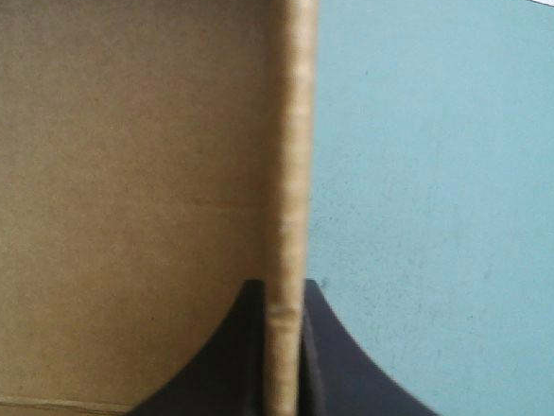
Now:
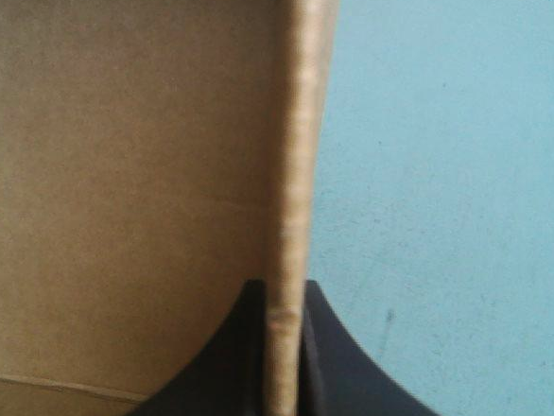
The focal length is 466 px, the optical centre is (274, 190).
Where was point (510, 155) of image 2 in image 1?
[415, 127]
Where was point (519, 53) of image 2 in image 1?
[418, 34]
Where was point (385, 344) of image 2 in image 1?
hidden
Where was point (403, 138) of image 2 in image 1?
[315, 121]
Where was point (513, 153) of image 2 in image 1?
[418, 124]
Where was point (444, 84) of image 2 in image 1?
[350, 69]
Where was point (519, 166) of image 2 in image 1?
[424, 136]
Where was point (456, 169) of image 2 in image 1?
[366, 144]
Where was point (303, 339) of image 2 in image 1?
on the gripper
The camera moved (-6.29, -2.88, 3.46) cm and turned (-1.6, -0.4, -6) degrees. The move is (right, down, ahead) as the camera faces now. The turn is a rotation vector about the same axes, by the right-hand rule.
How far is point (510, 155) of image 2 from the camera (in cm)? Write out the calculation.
In image 1: (415, 127)
Lens distortion: small
Corrected for the turn = (415, 127) rotated by (1.6, 0.4, 6) degrees = (426, 129)
Disparity in x = 426 - 510 = -84 px
Pixels from centre = 426 - 274 = 152 px
Depth = (focal length * move right - pixels from centre * move ahead) / disparity = (466 * (-6.29) - 152 * 3.46) / (-84) = (-2931.14 - 525.92) / (-84) = -3457.06 / (-84) = 41.2 cm
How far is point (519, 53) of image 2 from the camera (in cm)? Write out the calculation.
In image 1: (418, 34)
Lens distortion: small
Corrected for the turn = (418, 34) rotated by (1.6, 0.4, 6) degrees = (439, 35)
Disparity in x = 439 - 519 = -80 px
Pixels from centre = 439 - 274 = 165 px
Depth = (focal length * move right - pixels from centre * move ahead) / disparity = (466 * (-6.29) - 165 * 3.46) / (-80) = (-2931.14 - 570.9) / (-80) = -3502.04 / (-80) = 43.8 cm
